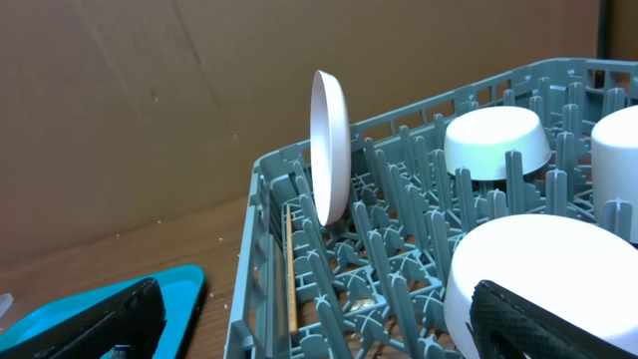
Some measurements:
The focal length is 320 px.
required lateral move for the thin wooden stick seen at <293, 328>: left
remaining stroke from fingertips to the thin wooden stick seen at <293, 328>: 13.4 centimetres
